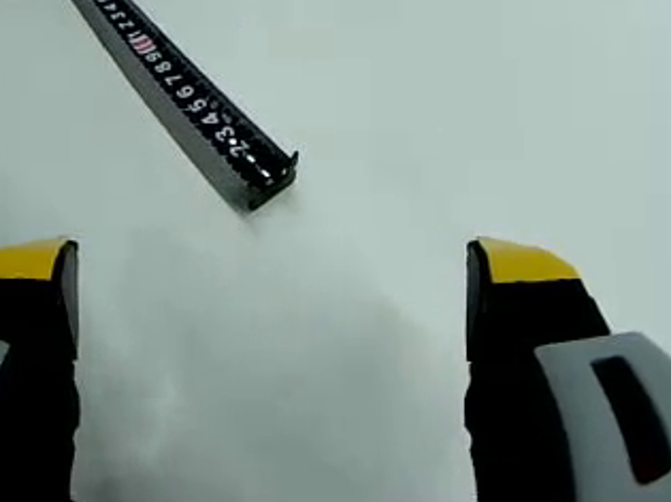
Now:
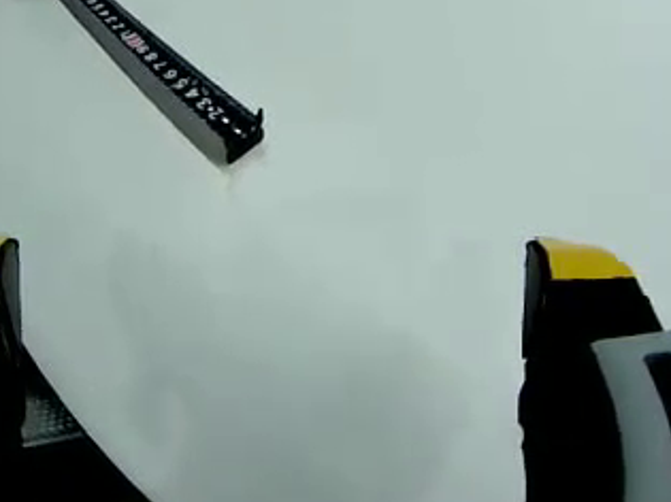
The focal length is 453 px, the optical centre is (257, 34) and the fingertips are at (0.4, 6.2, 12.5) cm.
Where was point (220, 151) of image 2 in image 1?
[242, 196]
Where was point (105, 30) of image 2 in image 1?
[110, 29]
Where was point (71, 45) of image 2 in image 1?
[70, 43]
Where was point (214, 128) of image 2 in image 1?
[235, 167]
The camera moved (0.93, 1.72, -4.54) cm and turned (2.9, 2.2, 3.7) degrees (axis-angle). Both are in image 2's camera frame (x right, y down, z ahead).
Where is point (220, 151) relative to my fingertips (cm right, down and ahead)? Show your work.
Same point in image 1: (242, 196)
Lens distortion: small
With the camera's turn undone = (242, 196) rotated by (-2.9, -2.2, -3.7) degrees = (236, 224)
Disparity in y = 224 - 151 = 73 px
Pixels from centre = 224 - 34 = 190 px
Depth = (focal length * move down - pixels from centre * move ahead) / disparity = (453 * 1.72 - 190 * (-4.54)) / 73 = (779.16 - (-862.6)) / 73 = 1641.76 / 73 = 22.5 cm
Right of the camera: about -1.9 cm
Down from the camera: about 6.0 cm
From the fingertips = (right, down, depth) - fingertips = (-1.9, 6.0, 22.5) - (0.4, 6.2, 12.5) = (-2.3, -0.2, 10.0) cm
Between the fingers? no
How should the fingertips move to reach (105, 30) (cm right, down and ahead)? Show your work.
Same point in image 1: (110, 29)
Lens distortion: small
With the camera's turn undone = (110, 29) rotated by (-2.9, -2.2, -3.7) degrees = (91, 62)
Disparity in y = 62 - 30 = 32 px
Pixels from centre = 62 - 34 = 28 px
Depth = (focal length * move down - pixels from centre * move ahead) / disparity = (453 * 1.72 - 28 * (-4.54)) / 32 = (779.16 - (-127.12)) / 32 = 906.28 / 32 = 28.3 cm
Right of the camera: about -9.9 cm
Down from the camera: about -0.2 cm
From the fingertips = (right, down, depth) - fingertips = (-9.9, -0.2, 28.3) - (0.4, 6.2, 12.5) = (-10.3, -6.4, 15.8) cm
Between the fingers? no
